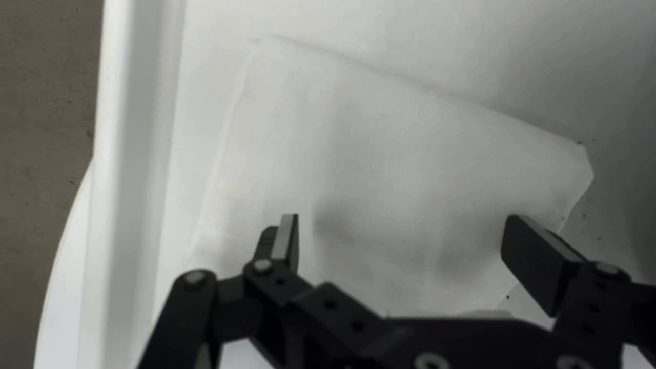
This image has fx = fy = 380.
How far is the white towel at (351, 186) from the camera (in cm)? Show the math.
Real size ≈ 13.4 cm
Edges: (219, 149), (502, 230)
Size in pixels = √((502 − 219)² + (230 − 149)²) = 294 px
Distance from the camera = focal length × real size ÷ size in pixels = 380 × 13.4 ÷ 294 = 17.3 cm
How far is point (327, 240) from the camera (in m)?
0.180
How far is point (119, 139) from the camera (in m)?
0.172
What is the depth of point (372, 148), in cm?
16.7
